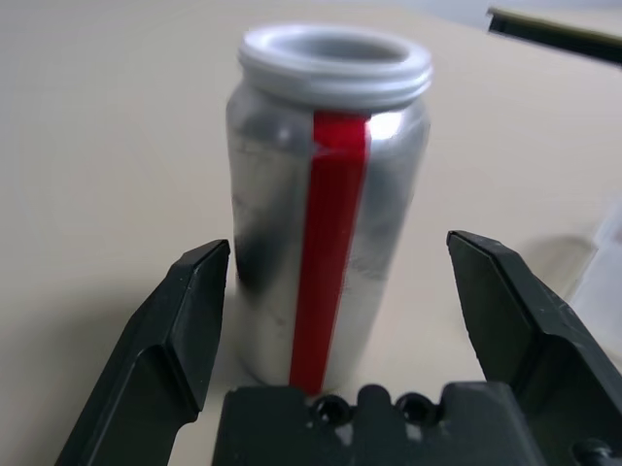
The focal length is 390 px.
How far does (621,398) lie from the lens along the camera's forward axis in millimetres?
62

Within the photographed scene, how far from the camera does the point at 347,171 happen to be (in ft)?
0.283

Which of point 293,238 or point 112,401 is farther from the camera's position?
point 293,238

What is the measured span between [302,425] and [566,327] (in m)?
0.055

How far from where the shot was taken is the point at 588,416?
2.58 inches

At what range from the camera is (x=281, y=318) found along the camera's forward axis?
115 millimetres

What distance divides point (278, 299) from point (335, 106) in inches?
2.20

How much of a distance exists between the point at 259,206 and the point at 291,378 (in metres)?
0.064

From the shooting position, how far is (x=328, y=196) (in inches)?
3.52

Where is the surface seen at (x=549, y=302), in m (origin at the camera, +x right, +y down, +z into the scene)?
(0.051, 0.014, 0.081)

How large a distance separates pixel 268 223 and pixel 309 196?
15 mm

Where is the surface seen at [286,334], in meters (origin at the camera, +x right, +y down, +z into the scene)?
(-0.008, 0.031, 0.118)

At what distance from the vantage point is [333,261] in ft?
0.332

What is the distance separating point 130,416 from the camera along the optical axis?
0.069 m

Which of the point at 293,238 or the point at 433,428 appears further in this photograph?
the point at 293,238

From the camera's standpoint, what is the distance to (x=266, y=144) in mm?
87

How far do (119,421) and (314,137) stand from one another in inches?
2.59

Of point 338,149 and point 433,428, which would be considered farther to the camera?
point 338,149

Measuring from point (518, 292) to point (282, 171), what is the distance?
0.194 feet

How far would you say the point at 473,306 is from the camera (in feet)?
0.340

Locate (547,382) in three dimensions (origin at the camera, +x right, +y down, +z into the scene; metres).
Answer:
(0.047, 0.029, 0.075)
